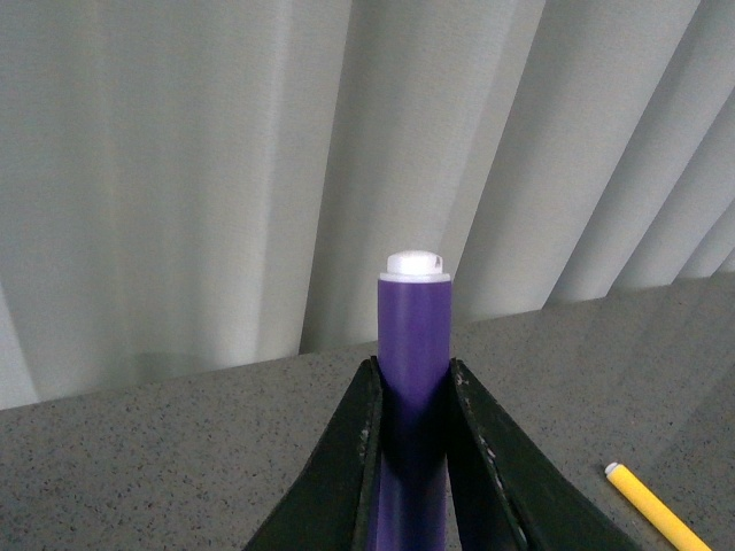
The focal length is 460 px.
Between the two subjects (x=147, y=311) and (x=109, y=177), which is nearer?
(x=109, y=177)

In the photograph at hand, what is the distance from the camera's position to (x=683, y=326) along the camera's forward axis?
62.5cm

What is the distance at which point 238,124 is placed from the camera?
0.934ft

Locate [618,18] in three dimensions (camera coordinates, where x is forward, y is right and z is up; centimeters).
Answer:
(38.0, 21.0, 22.0)

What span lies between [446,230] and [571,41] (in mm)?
191

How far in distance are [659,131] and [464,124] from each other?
0.973 ft

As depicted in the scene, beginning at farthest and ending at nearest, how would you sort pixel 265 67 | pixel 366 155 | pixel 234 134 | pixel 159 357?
1. pixel 159 357
2. pixel 366 155
3. pixel 234 134
4. pixel 265 67

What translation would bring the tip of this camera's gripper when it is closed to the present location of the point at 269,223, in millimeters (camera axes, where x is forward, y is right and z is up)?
(217, -77, 62)

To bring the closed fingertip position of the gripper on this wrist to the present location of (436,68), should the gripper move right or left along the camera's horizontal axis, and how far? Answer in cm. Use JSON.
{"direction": "right", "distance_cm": 4.1}

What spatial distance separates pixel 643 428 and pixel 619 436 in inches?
1.38

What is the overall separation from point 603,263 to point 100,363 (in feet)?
1.915

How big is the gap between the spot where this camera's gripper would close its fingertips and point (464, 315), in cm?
46.6

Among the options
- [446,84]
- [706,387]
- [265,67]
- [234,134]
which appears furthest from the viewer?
[706,387]

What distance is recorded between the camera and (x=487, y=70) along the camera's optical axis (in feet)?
1.069

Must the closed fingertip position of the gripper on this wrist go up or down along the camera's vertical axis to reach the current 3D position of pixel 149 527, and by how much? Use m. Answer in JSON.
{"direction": "down", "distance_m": 0.121}

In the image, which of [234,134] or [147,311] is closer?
[234,134]

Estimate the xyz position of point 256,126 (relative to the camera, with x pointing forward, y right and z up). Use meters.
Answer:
(0.281, -0.068, 0.095)

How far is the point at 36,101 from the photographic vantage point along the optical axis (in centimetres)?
24.1

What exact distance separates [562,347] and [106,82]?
0.491m

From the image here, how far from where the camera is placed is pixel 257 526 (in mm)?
275

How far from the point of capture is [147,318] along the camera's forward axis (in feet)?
1.225

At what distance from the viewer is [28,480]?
0.900 ft

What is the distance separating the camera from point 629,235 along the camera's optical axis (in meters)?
0.586

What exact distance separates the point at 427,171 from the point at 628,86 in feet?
0.714

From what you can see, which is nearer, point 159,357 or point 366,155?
point 366,155

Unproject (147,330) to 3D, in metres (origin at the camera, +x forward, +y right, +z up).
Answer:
(0.379, -0.182, -0.040)

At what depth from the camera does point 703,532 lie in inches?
13.23
